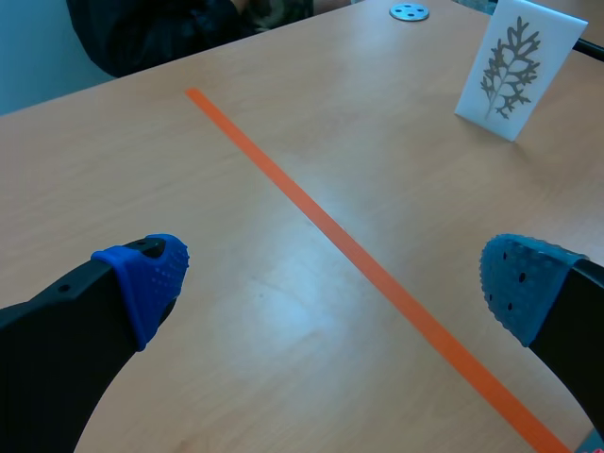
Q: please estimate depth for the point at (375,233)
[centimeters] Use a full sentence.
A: The camera's distance to the point at (375,233) comes out to 37.7 cm.
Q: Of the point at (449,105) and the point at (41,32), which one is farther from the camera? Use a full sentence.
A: In this photo, of the point at (41,32) and the point at (449,105), the more distant one is the point at (41,32).
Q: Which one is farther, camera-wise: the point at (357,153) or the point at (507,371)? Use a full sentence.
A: Comparing the point at (507,371) and the point at (357,153), the more distant object is the point at (357,153).
